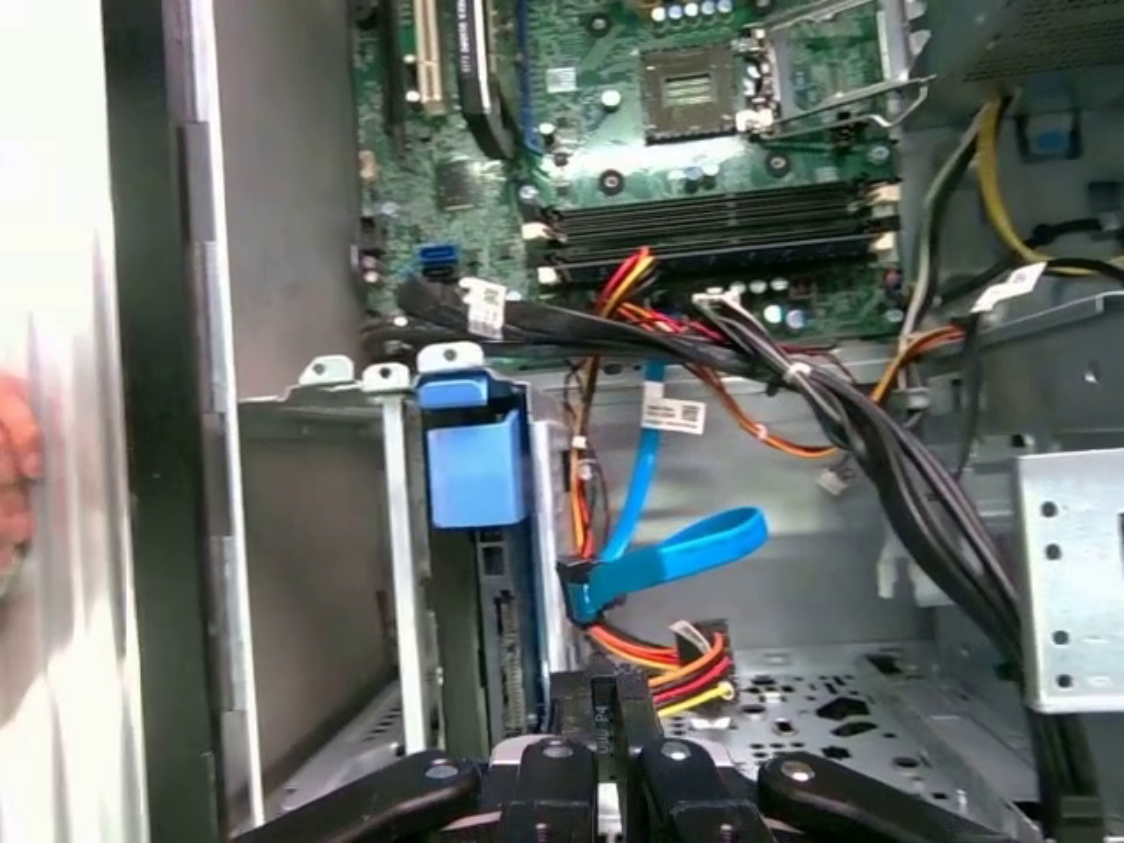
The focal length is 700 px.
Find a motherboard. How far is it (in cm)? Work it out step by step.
Pixel: (545, 139)
Opposite edges: (360, 171), (894, 171)
Size in the image = 894 - 360 = 534 px
True size ~ 24.3 cm
Distance from the camera = focal length * true size / size in the image = 700 * 24.3 / 534 = 31.9 cm
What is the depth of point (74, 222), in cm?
36.9
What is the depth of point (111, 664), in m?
0.36
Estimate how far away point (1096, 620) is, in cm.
16.0
